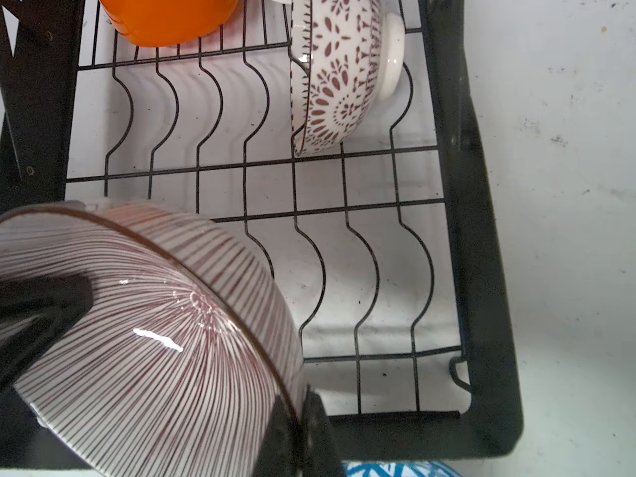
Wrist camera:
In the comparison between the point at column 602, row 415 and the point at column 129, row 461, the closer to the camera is the point at column 129, row 461.
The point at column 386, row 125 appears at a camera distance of 247 millimetres.
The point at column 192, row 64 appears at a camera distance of 256 millimetres.
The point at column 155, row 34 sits 231 millimetres from the camera.
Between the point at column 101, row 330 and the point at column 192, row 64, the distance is 212 millimetres.
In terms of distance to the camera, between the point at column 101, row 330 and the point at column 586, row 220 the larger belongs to the point at column 586, row 220.
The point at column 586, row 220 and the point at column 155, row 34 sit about 342 millimetres from each other.
